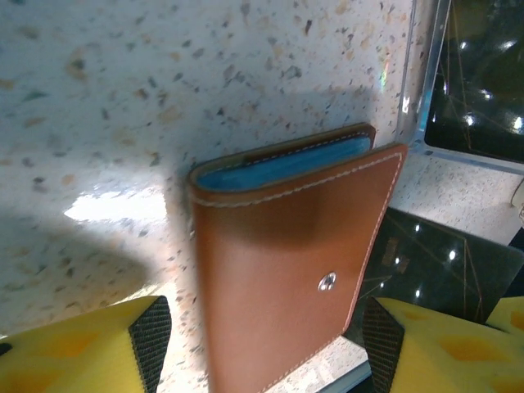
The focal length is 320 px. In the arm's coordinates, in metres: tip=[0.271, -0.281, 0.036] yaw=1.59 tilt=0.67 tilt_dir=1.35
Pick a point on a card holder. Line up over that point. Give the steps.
Card holder: pixel (288, 213)
Spot straight below the gripper: (250, 295)
Error right in the image ≈ 0.013 m
Error up in the image ≈ 0.028 m
Image right, in the arm's axes = (cos(yaw), sin(yaw)) = (cos(1.59), sin(1.59)) = (-0.019, 1.000)
Image up, in the arm's axes = (-sin(yaw), cos(yaw)) = (-1.000, -0.019)
Move = error right · image right + error up · image up = 0.013 · (-0.019, 1.000) + 0.028 · (-1.000, -0.019) = (-0.028, 0.012) m
New position = tip + move = (0.271, -0.281) + (-0.028, 0.012) = (0.243, -0.269) m
Distance to move = √((-0.028)² + 0.012²) = 0.030 m
Lined up before moving (within 0.02 m)? 0.030 ≥ 0.02, so no
